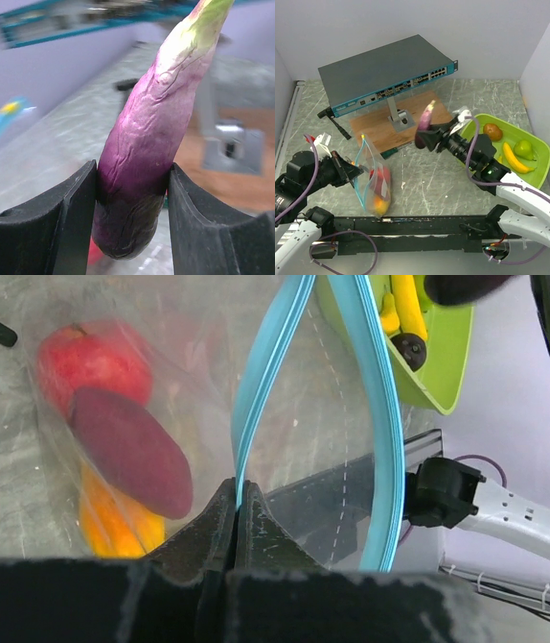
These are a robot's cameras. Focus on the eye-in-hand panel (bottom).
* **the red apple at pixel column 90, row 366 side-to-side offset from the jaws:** 109 millimetres left
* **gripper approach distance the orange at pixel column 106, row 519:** 61 millimetres
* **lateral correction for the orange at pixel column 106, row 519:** Left
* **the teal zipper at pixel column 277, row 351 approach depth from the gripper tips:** 16 millimetres
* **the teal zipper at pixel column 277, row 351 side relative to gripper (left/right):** Right
